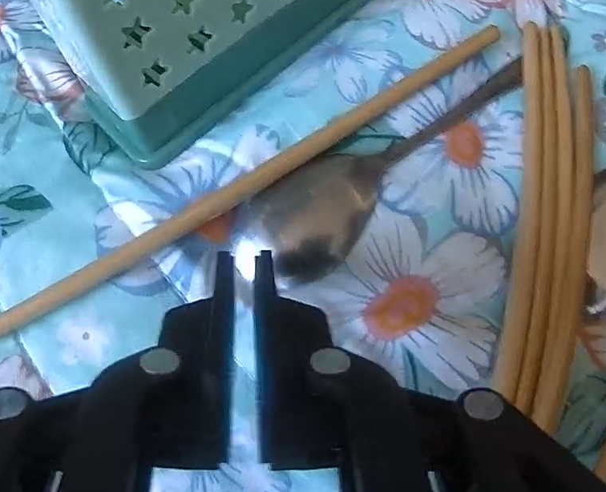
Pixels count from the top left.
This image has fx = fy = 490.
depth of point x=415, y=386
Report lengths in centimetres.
12.8 cm
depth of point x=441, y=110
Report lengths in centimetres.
16.2 cm
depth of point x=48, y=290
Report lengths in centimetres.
13.8 cm
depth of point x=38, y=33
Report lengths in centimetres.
18.4 cm
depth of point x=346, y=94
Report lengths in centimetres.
16.2 cm
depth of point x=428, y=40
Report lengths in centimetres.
17.0 cm
